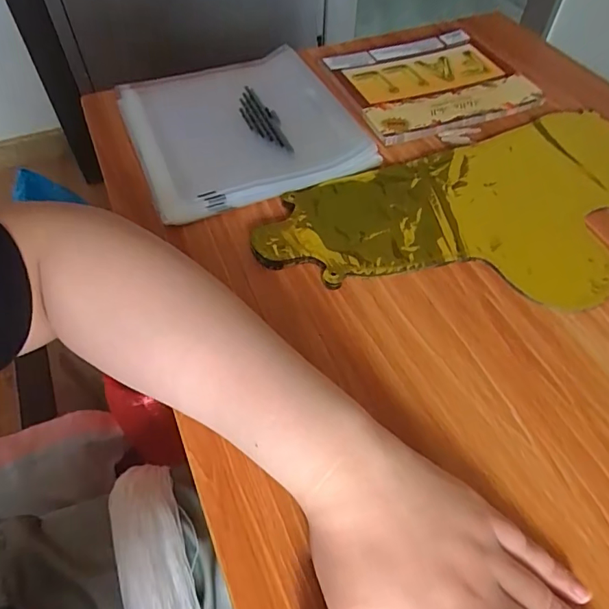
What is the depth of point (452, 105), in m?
0.483
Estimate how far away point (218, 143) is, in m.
0.452
